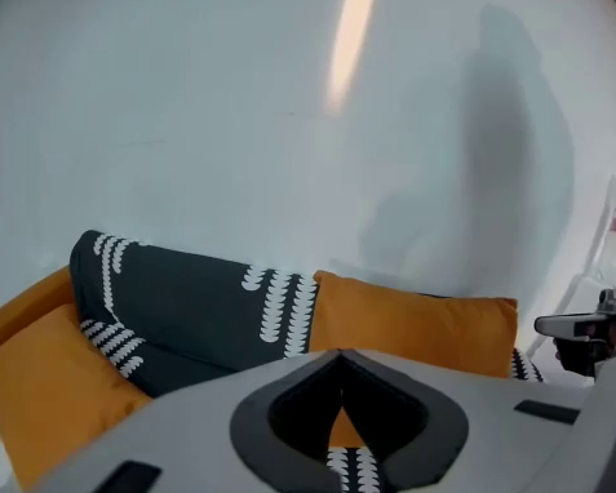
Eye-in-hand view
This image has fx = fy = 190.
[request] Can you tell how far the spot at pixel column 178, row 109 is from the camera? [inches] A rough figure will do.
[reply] 15 inches
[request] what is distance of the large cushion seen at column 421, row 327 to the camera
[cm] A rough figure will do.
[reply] 30 centimeters
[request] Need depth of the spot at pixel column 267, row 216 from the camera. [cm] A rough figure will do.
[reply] 46 centimeters
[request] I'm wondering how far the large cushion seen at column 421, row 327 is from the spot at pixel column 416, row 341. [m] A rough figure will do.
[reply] 0.03 meters
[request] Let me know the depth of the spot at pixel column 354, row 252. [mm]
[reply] 456 millimeters
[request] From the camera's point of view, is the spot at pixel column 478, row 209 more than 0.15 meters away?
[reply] yes
